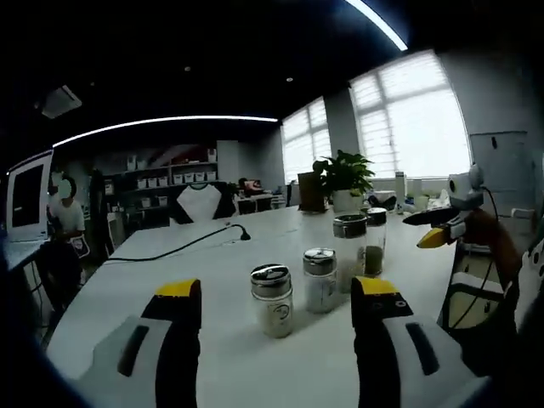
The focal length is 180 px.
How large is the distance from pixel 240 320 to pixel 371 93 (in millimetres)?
3032

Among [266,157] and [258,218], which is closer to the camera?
[258,218]

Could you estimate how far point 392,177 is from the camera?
6.938 ft

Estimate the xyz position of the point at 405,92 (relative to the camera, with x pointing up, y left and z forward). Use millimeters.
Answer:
(1484, -1721, 1618)

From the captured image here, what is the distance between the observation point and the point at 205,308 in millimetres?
232

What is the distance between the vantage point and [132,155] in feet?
11.90

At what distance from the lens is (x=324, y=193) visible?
1.04 meters

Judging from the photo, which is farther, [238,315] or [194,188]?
[194,188]

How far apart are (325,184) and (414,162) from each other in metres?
1.70

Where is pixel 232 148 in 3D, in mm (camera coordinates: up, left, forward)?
(1624, 1375, 5146)

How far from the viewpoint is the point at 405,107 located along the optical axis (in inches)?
66.34

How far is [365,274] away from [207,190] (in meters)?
1.14

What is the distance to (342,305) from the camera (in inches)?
8.71

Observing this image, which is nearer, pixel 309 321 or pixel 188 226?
pixel 309 321

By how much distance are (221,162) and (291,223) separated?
15.201 feet

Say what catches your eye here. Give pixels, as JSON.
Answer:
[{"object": "black cable", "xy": [183, 246]}, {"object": "white table", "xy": [127, 280]}]

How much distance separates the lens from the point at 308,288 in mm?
216

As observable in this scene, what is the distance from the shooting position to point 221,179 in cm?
491.0
